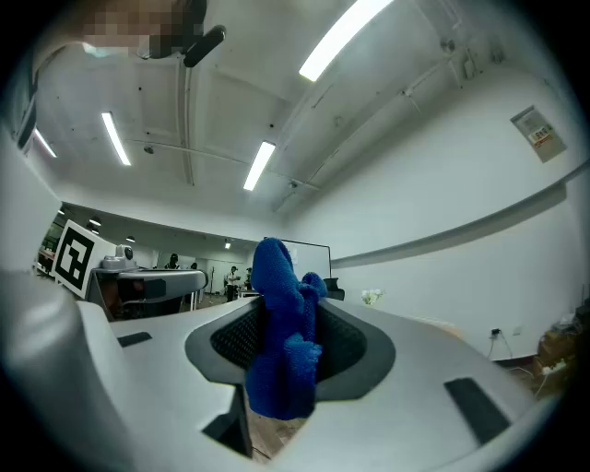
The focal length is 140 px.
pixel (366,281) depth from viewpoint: 1817 mm.
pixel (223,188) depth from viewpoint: 3421 mm.
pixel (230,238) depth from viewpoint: 3411 mm.
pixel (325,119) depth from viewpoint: 1749 mm.
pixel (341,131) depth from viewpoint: 1899 mm.
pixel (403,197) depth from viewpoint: 1388 mm.
